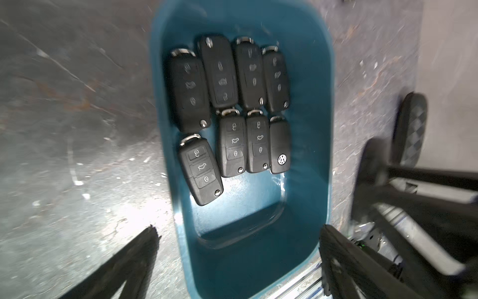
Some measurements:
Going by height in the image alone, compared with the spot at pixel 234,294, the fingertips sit higher.
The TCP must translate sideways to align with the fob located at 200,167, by 3.8 cm left.
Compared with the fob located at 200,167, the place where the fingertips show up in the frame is lower.
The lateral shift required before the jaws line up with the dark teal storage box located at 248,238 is 1.2 cm right.
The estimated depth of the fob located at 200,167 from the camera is 16.6 cm.
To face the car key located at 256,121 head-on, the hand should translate 2.0 cm right and 2.4 cm up.
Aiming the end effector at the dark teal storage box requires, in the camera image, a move down.
